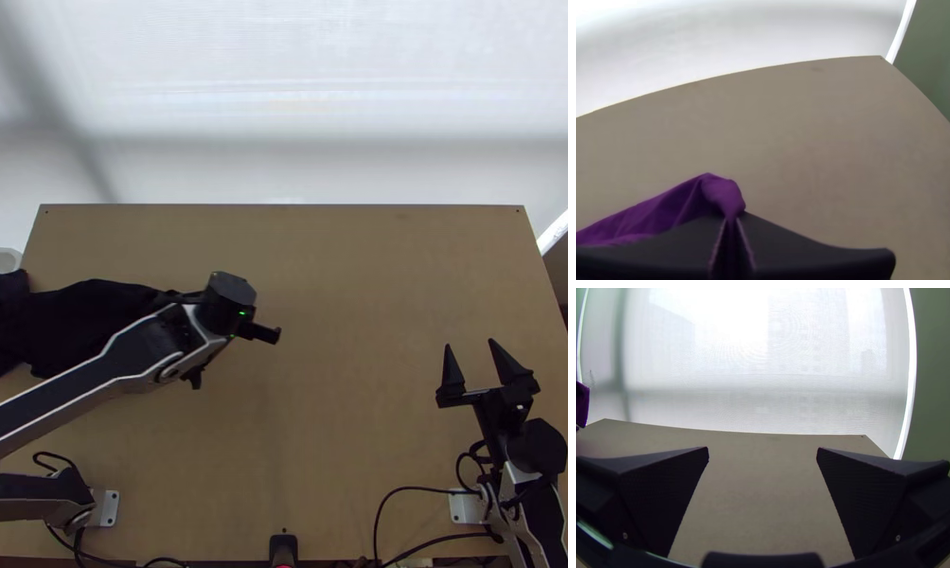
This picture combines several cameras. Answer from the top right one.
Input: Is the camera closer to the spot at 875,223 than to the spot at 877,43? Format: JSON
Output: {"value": true}
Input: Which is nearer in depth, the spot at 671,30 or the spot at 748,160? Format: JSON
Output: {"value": "spot at 748,160"}
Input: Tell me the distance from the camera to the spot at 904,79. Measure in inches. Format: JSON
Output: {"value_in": 24.4}
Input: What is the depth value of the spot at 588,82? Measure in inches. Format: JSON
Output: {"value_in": 16.0}
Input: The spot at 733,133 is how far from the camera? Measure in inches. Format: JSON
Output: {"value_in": 15.6}
